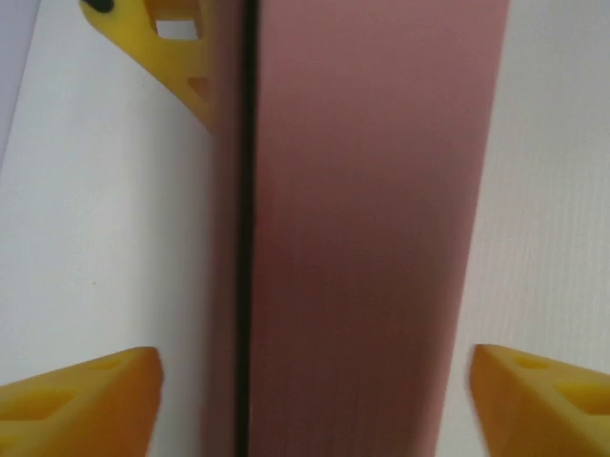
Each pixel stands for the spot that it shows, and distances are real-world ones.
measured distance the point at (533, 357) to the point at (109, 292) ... 30.6 centimetres
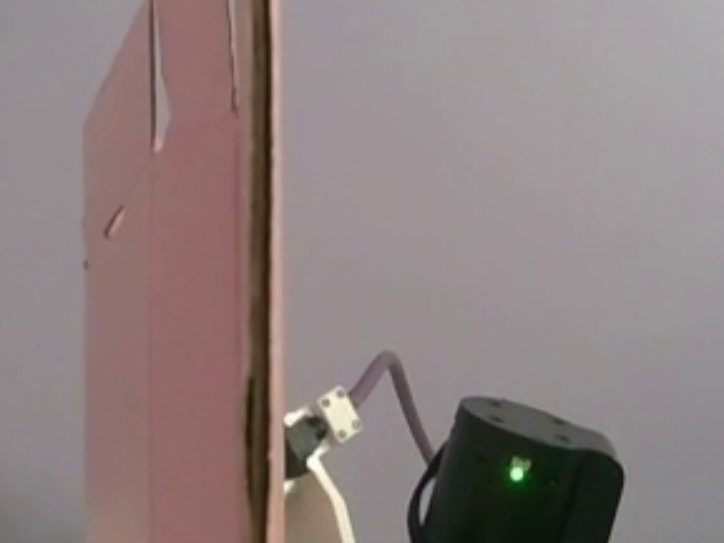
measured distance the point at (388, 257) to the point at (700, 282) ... 22.6 centimetres
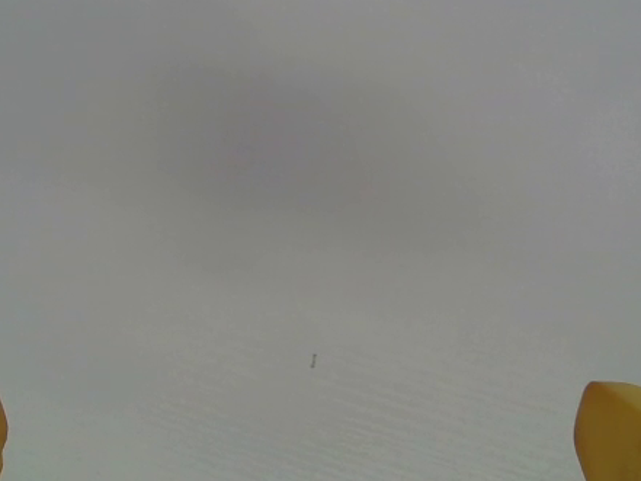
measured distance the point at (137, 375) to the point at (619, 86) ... 25.2 centimetres
